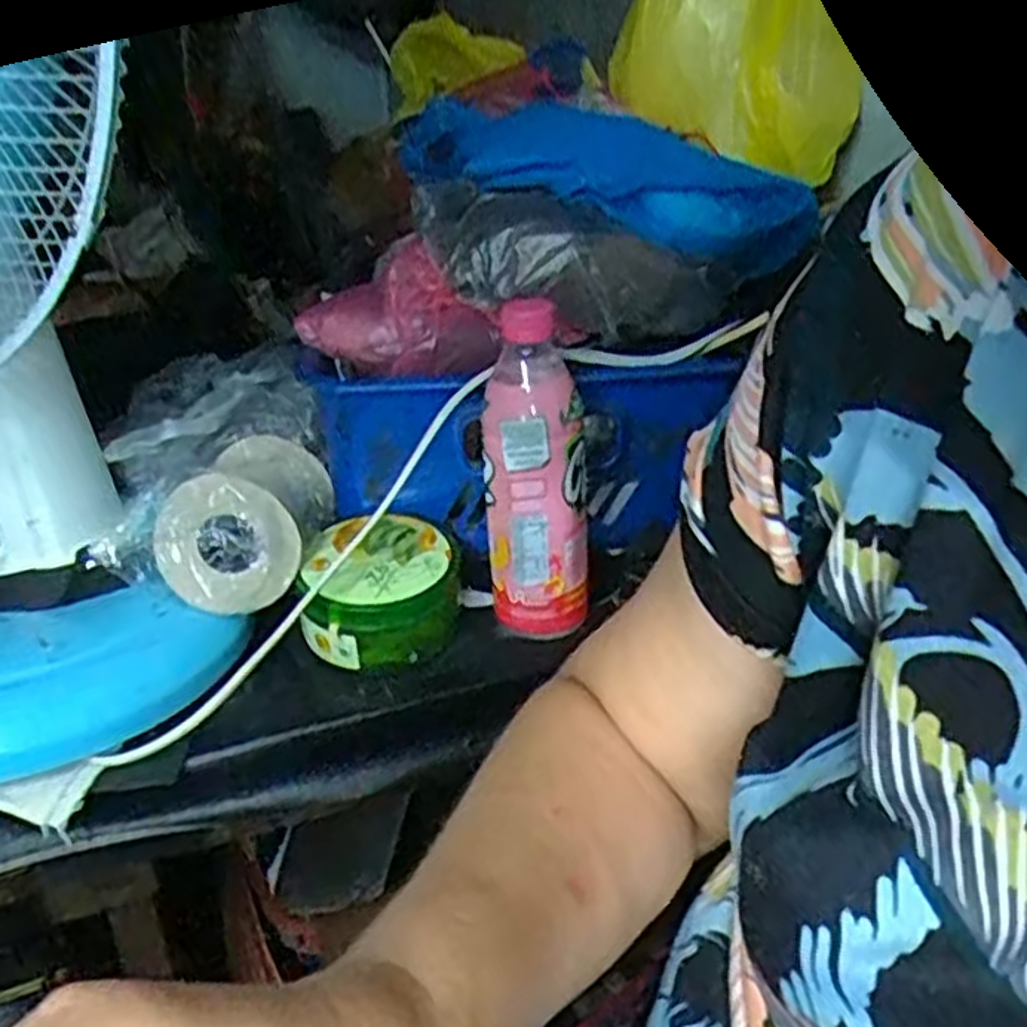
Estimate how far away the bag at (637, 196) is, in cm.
64.7
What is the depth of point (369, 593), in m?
0.560
